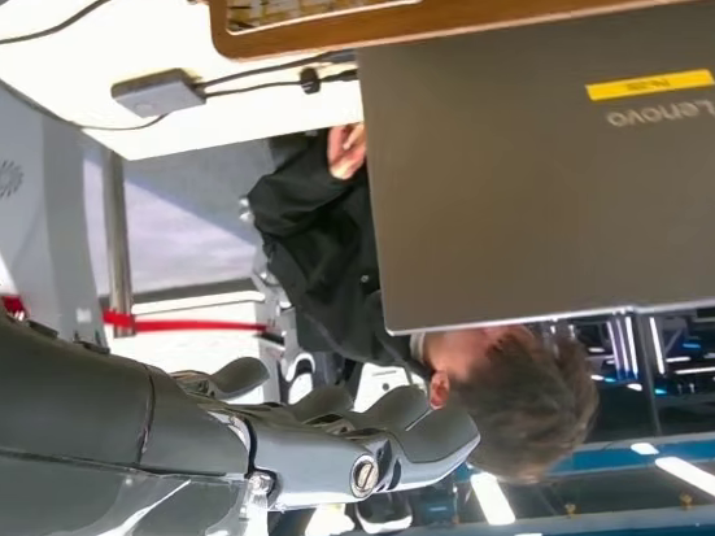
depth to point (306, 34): 20.4 cm
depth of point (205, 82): 53.6 cm
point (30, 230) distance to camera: 125.1 cm
